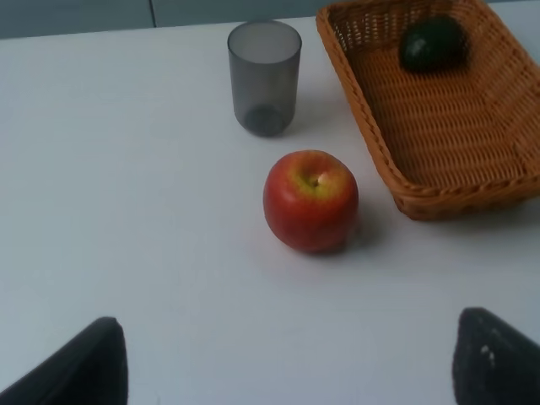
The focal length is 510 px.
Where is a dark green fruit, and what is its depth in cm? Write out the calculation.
Position in the image: (433, 42)
Edges: (427, 17), (437, 71)
Size in the image = √((437 - 427)² + (71 - 17)²) = 55 px
Actual size ≈ 5.9 cm
Depth = focal length × actual size / size in the image = 510 × 5.9 / 55 = 54.7 cm
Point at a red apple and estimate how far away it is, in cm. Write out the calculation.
Position in the image: (310, 202)
Edges: (310, 150), (310, 253)
Size in the image = 253 - 150 = 103 px
Actual size ≈ 8.4 cm
Depth = focal length × actual size / size in the image = 510 × 8.4 / 103 = 41.6 cm
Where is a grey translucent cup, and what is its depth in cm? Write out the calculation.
Position in the image: (264, 78)
Edges: (264, 20), (264, 137)
Size in the image = 137 - 20 = 117 px
Actual size ≈ 10.9 cm
Depth = focal length × actual size / size in the image = 510 × 10.9 / 117 = 47.5 cm
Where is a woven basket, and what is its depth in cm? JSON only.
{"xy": [440, 197], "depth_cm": 39.1}
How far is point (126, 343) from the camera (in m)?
0.380
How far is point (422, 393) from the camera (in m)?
0.364
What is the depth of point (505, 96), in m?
0.517
